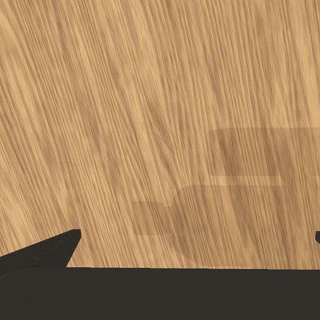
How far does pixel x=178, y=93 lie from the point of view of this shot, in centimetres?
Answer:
15cm
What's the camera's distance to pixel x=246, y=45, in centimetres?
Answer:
14cm
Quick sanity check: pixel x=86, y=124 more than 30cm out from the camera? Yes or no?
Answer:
No
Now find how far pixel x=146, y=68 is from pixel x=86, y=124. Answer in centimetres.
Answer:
6cm
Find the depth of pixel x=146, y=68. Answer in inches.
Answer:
6in
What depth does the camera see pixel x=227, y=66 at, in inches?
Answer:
6in
